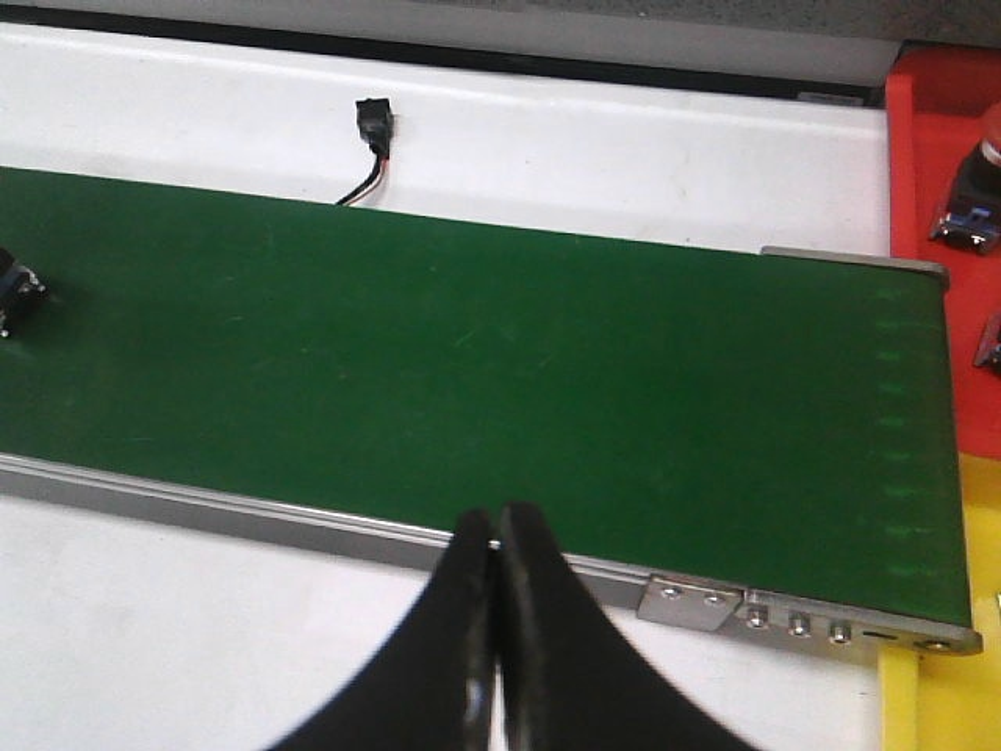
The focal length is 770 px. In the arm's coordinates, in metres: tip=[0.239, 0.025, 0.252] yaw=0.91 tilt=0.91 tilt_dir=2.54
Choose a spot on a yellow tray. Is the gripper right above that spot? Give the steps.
Yellow tray: pixel (939, 706)
Spot straight below the gripper: (556, 717)
Error right in the picture ≈ 0.152 m
Error up in the picture ≈ 0.009 m
Picture right, in the arm's axes = (cos(yaw), sin(yaw)) = (cos(0.91), sin(0.91)) = (0.614, 0.790)
Picture up, in the arm's axes = (-sin(yaw), cos(yaw)) = (-0.790, 0.614)
Move = error right × picture right + error up × picture up = 0.152 × (0.614, 0.790) + 0.009 × (-0.790, 0.614) = (0.086, 0.126) m
Target = tip + move = (0.239, 0.025) + (0.086, 0.126) = (0.325, 0.151) m
Length of the move = √(0.086² + 0.126²) = 0.153 m
Lined up (within 0.02 m)? 0.153 ≥ 0.02, so no
